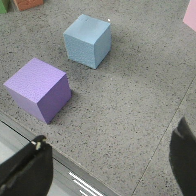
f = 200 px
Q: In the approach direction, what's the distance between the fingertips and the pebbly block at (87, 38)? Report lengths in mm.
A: The pebbly block at (87, 38): 239 mm.
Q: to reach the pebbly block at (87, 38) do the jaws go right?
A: No
